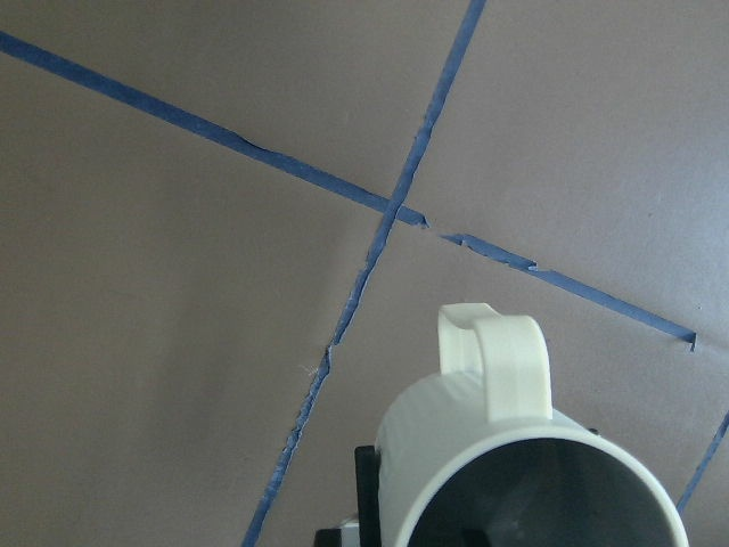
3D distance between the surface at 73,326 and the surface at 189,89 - 16.2 centimeters.
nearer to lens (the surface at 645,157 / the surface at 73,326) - The surface at 73,326.
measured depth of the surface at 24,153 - 29.9 centimeters.
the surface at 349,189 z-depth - 35.2 centimeters.
